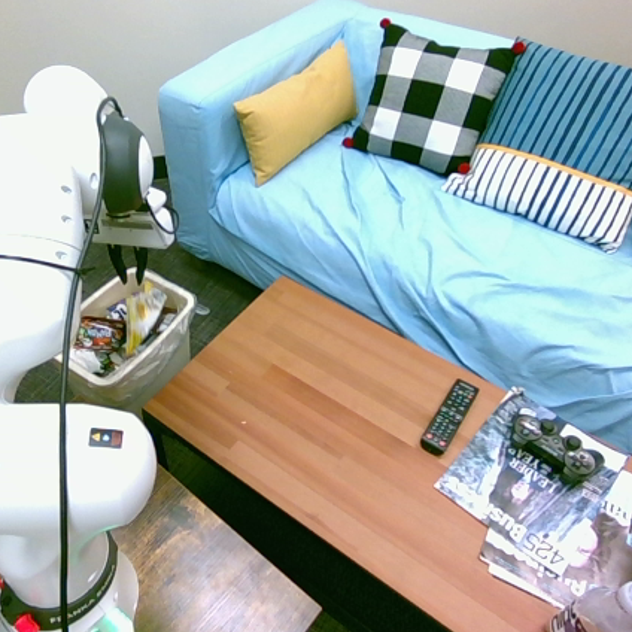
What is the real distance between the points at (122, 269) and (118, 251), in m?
0.04
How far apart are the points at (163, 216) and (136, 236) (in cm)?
7.3
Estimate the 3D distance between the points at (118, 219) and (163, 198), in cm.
9.7
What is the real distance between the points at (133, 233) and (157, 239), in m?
0.05
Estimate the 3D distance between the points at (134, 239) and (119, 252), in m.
0.06
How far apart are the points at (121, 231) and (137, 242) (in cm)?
3.9
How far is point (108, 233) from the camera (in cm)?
117.7
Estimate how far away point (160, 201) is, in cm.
112.1
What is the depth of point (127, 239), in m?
1.17
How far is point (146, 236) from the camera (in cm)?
115.2
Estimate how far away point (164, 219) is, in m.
1.13
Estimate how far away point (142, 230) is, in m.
1.15
